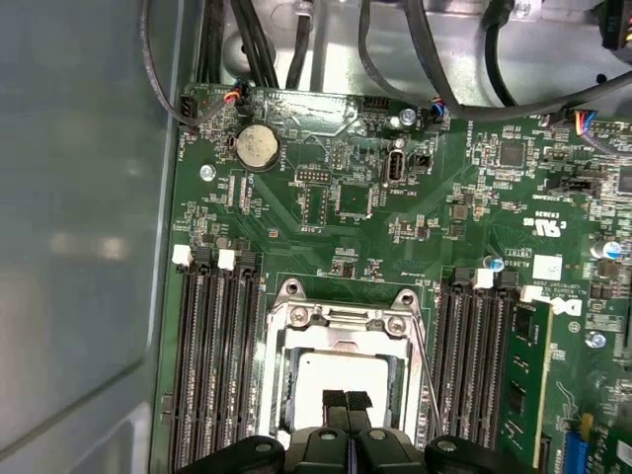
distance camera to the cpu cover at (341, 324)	18.4 cm
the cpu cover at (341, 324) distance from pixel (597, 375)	12.8 cm
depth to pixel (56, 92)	10.9 cm
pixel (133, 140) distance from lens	15.5 cm
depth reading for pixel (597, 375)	18.7 cm
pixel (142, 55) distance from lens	15.4 cm
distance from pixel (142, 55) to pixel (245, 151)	5.6 cm
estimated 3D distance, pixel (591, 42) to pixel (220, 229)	21.4 cm
